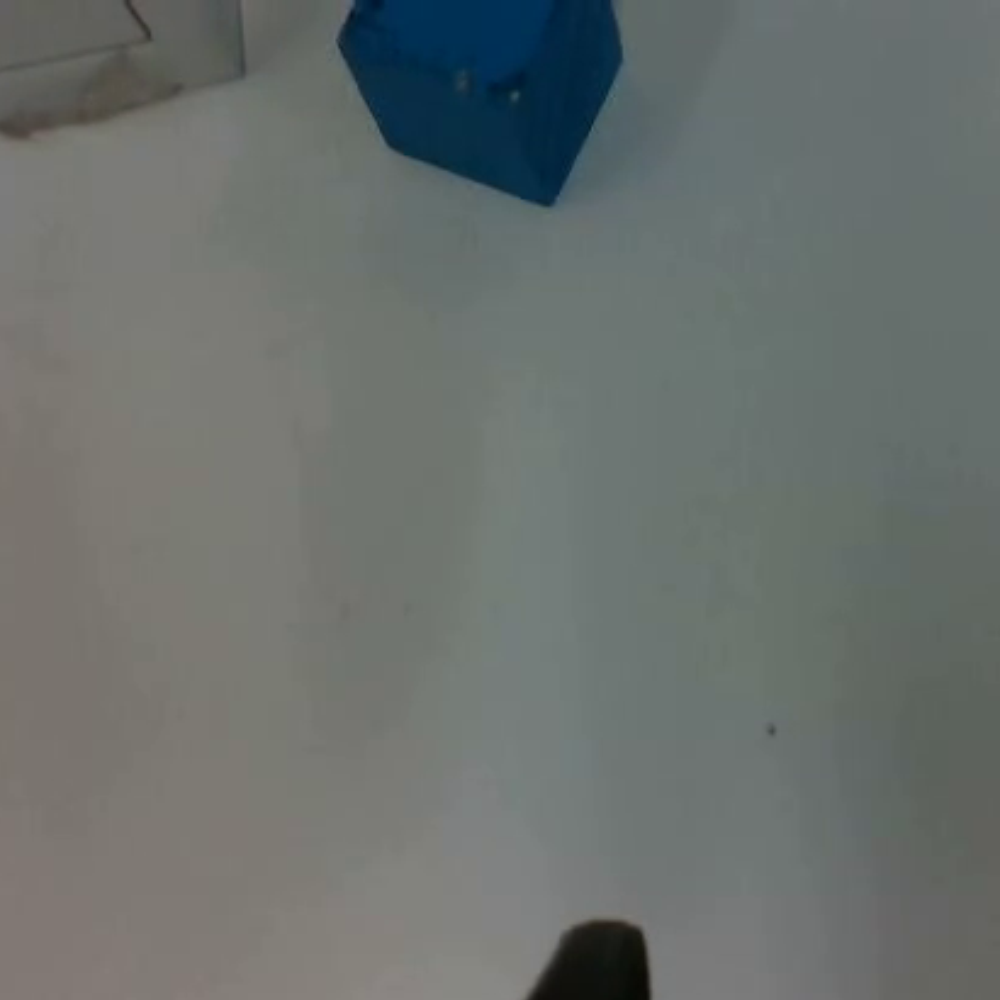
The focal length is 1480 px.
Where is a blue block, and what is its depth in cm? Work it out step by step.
Position in the image: (485, 91)
Endpoints: (368, 102), (602, 102)
Size in the image = 602 - 368 = 234 px
True size ≈ 6.0 cm
Depth = focal length * true size / size in the image = 1480 * 6.0 / 234 = 37.9 cm
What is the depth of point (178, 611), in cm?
37.6
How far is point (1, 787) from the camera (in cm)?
36.8
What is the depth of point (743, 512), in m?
0.372
